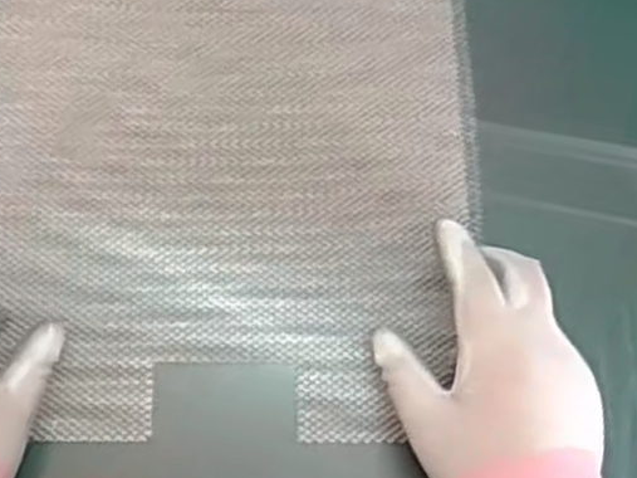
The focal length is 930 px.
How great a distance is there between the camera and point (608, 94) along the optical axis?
1054 millimetres

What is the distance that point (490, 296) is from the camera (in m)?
0.455

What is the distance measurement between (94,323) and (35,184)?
0.266ft

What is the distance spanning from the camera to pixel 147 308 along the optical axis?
1.623 ft

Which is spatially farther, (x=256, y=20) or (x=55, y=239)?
(x=256, y=20)

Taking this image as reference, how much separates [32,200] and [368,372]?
20.1cm

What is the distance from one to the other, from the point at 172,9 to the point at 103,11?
0.041m

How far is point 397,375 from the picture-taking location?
478 millimetres

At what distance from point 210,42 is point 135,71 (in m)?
0.048

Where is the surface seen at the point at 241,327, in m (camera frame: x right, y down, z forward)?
(-0.043, 0.048, 0.504)

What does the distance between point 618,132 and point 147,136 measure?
692 mm

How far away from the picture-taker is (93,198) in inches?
19.45

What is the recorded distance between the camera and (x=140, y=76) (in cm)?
50.9

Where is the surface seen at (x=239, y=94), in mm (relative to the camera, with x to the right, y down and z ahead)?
(-46, -83, 528)

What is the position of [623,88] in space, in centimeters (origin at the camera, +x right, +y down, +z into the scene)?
(32.3, -16.3, 104.2)

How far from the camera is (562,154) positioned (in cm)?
110.4

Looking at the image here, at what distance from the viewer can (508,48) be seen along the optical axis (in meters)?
1.101

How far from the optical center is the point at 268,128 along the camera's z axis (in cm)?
52.9

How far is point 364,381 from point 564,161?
2.217 feet
